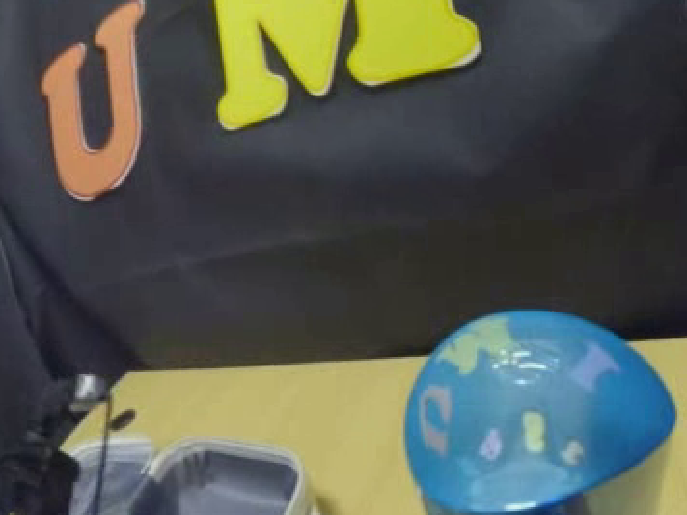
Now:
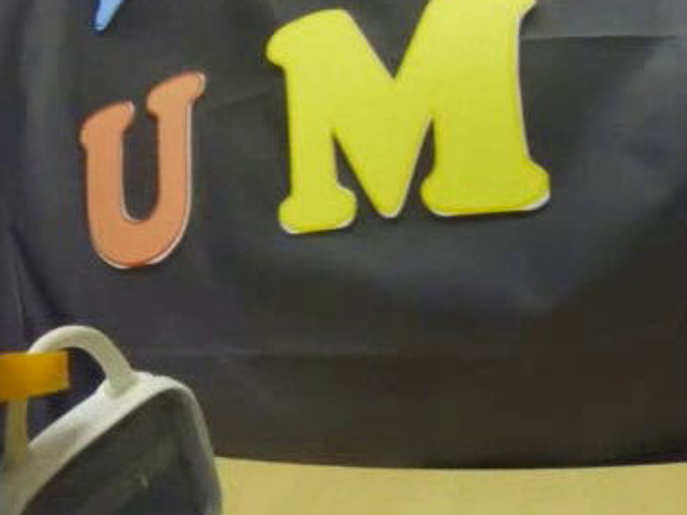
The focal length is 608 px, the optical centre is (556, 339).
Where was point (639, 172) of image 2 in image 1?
[579, 11]
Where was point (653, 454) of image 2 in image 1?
[629, 333]
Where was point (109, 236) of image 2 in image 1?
[73, 171]
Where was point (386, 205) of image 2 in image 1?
[316, 83]
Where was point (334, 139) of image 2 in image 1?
[260, 29]
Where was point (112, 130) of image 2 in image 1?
[68, 72]
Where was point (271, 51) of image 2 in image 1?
out of view
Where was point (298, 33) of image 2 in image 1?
out of view
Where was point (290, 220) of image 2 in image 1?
[228, 117]
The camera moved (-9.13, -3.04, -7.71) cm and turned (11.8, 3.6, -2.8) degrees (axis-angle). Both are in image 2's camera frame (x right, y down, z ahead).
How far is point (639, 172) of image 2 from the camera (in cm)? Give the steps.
In image 1: (579, 11)
Lens distortion: too large to triangulate
Depth: about 64.9 cm
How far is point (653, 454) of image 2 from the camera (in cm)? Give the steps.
In image 1: (629, 333)
Lens distortion: too large to triangulate
Depth: about 79.4 cm
